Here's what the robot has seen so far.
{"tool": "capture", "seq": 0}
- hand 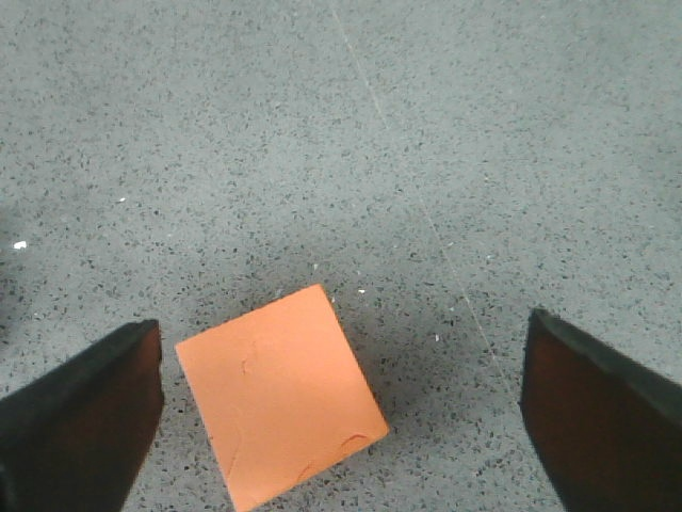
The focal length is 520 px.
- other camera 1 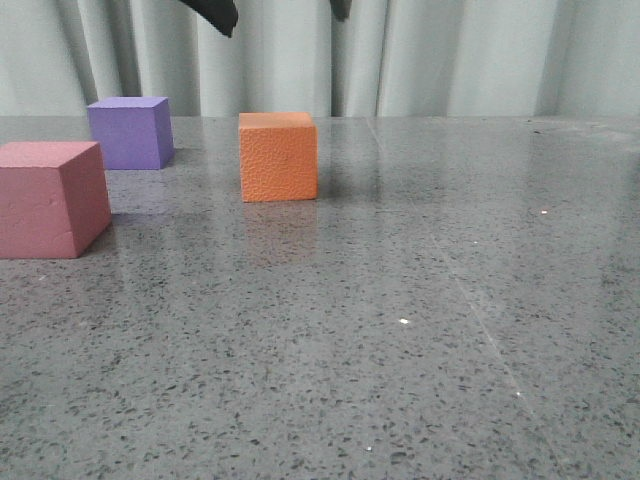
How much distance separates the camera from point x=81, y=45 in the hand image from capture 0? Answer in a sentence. Point x=81, y=45 in the hand image from capture 0 sits about 12.4 in away.
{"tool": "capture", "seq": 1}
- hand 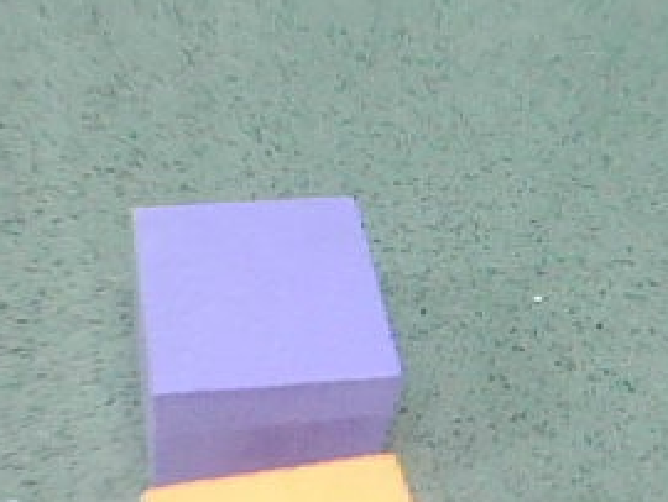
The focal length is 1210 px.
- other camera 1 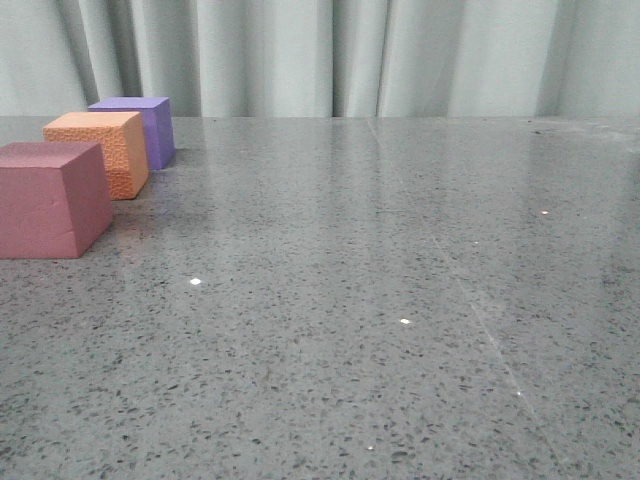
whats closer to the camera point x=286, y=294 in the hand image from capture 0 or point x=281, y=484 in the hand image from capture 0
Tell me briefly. Point x=281, y=484 in the hand image from capture 0.
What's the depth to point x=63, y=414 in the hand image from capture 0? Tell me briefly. 2.7 in or so.
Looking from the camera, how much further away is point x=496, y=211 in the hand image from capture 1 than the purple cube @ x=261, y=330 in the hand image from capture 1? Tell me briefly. 4.8 in behind.
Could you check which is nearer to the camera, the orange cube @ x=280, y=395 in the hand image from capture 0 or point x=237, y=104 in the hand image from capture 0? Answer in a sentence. The orange cube @ x=280, y=395 in the hand image from capture 0 is the nearer one.
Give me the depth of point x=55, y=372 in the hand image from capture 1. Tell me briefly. Somewhere near 13.8 in.
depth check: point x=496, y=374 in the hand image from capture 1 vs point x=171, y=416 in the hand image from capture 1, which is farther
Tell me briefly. Farther: point x=496, y=374 in the hand image from capture 1
